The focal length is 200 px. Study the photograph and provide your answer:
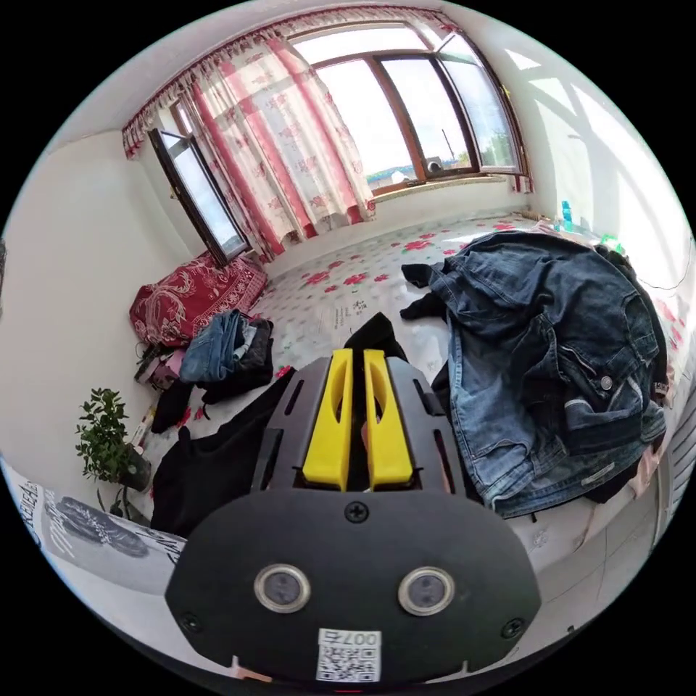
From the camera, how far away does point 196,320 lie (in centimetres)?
124.7

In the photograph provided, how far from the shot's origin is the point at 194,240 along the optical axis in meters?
1.691

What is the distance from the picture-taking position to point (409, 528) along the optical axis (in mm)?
39

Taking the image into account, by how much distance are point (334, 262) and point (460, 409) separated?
179.1 cm

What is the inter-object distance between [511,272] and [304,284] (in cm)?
157.4

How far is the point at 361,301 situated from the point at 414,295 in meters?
0.295

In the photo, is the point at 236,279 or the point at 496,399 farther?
the point at 236,279

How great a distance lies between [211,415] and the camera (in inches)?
34.02

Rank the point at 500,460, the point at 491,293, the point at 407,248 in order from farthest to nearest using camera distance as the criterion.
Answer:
1. the point at 407,248
2. the point at 491,293
3. the point at 500,460

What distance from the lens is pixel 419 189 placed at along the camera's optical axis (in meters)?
1.466

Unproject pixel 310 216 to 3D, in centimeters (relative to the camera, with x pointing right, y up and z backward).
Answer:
(-36.1, 131.7, -164.9)

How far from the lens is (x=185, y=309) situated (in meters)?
1.184

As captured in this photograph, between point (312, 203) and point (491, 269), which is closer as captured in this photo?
point (491, 269)

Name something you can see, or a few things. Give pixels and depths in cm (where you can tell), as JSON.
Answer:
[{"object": "bed", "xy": [348, 290], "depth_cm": 127.0}, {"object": "pants", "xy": [373, 333]}, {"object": "window", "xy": [428, 109]}, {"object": "plant", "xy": [105, 446]}]

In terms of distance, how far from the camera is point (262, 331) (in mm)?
1128

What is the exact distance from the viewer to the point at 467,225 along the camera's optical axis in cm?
146.5

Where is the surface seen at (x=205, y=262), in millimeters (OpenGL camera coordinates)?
(-1315, 845, -1475)

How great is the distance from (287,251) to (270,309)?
79.4 cm
